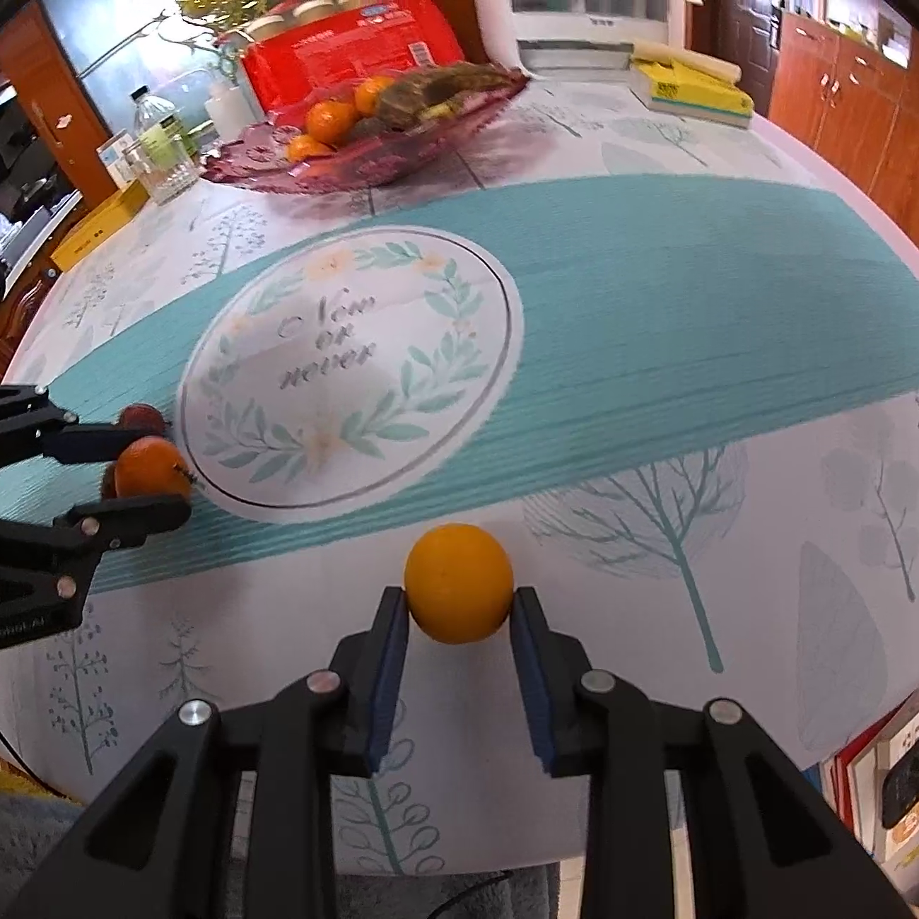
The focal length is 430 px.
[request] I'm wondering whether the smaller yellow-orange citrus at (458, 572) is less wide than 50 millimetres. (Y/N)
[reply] Y
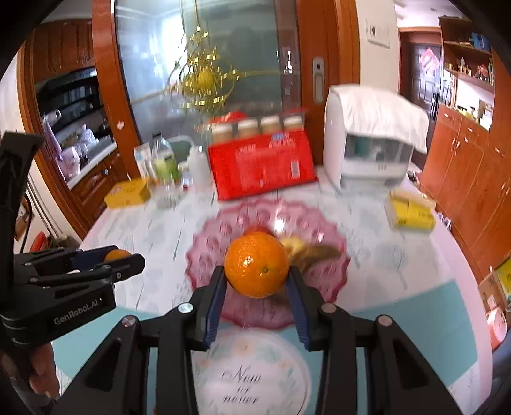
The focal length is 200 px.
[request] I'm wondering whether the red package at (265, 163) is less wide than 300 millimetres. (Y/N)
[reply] Y
